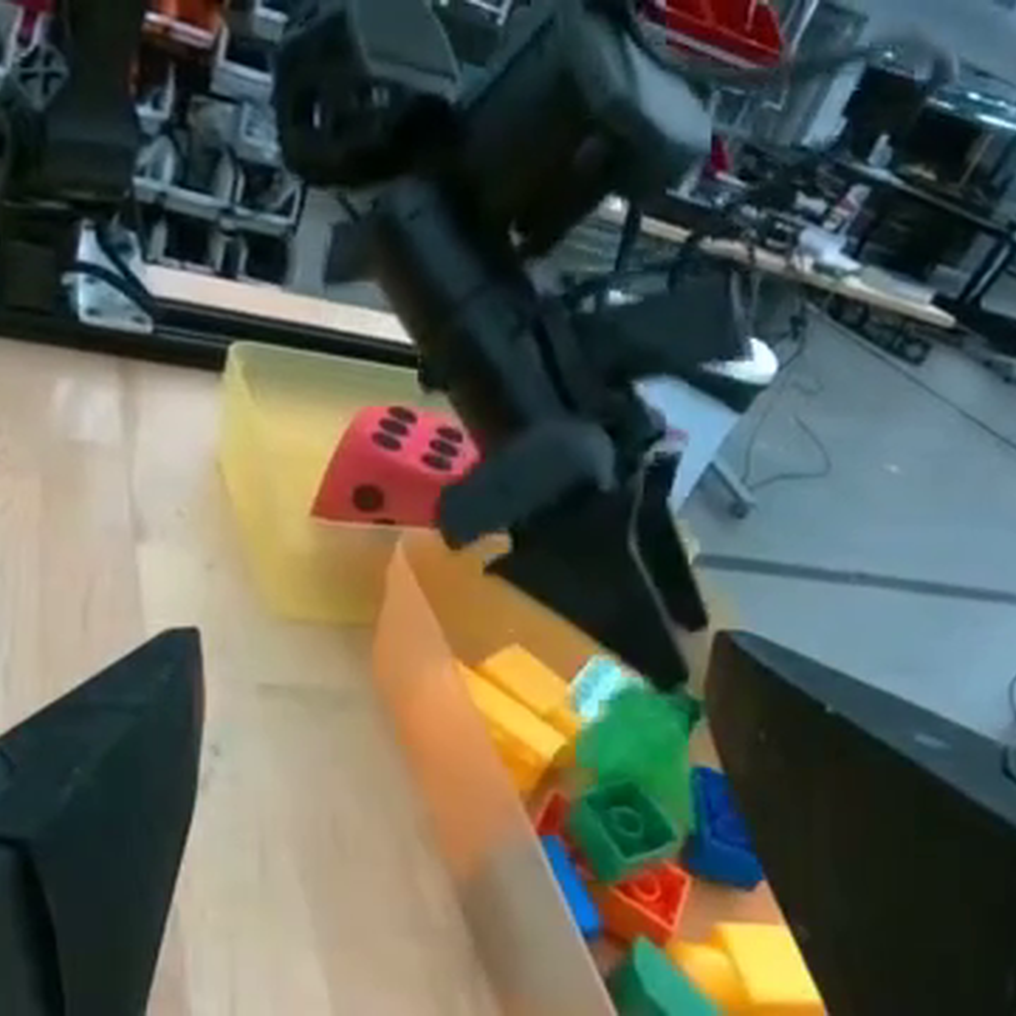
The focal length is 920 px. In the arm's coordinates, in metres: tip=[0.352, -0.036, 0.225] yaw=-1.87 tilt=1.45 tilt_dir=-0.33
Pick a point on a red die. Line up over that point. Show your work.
Red die: pixel (390, 464)
Going straight down, the gripper lands: below the image
Gap right in the image ~ 0.029 m
Gap up in the image ~ 0.329 m
Image right, in the arm's axes = (cos(yaw), sin(yaw)) = (cos(-1.87), sin(-1.87)) = (-0.295, -0.956)
Image up, in the arm's axes = (-sin(yaw), cos(yaw)) = (0.956, -0.295)
Move = gap right * image right + gap up * image up = 0.029 * (-0.295, -0.956) + 0.329 * (0.956, -0.295) = (0.306, -0.125) m
New position = tip + move = (0.352, -0.036) + (0.306, -0.125) = (0.658, -0.161) m
Length of the move = sqrt(0.306**2 + (-0.125)**2) = 0.331 m
Lined up to begin with (within 0.02 m)? 0.331 >= 0.02, so no
